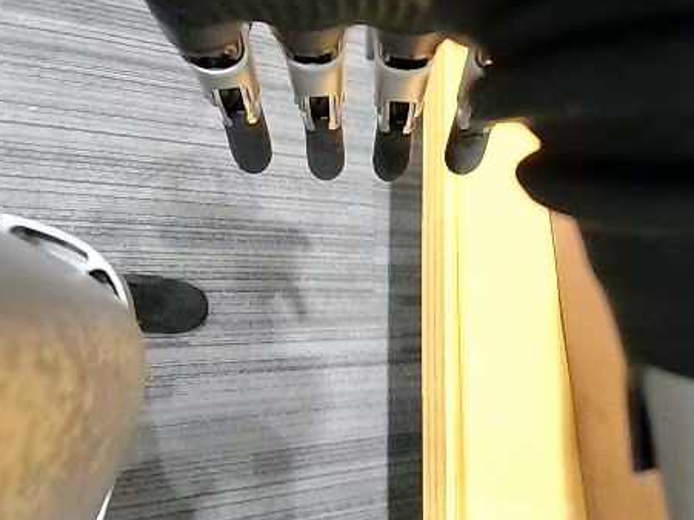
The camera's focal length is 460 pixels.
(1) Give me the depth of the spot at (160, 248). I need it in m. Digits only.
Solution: 0.555
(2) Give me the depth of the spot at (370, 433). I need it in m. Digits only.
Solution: 0.639
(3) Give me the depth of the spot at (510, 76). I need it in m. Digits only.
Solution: 0.065
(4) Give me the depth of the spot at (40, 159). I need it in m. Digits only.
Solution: 0.517
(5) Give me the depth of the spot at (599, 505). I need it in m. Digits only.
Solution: 0.488
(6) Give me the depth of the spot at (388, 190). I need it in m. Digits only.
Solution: 0.677
